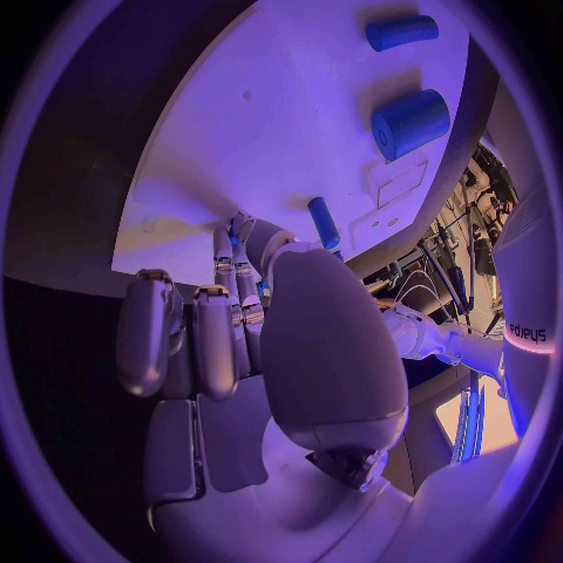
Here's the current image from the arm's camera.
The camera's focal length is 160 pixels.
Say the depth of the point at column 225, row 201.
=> ~11.4cm
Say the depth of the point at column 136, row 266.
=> ~15.0cm
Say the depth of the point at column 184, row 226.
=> ~13.3cm
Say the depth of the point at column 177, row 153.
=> ~7.0cm
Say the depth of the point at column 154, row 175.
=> ~7.3cm
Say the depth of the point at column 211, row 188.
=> ~10.0cm
